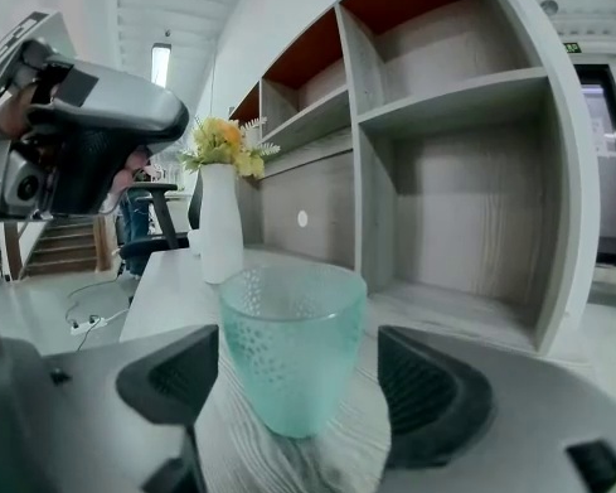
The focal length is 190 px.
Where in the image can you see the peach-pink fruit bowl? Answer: peach-pink fruit bowl not found
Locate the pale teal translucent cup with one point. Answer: (291, 342)
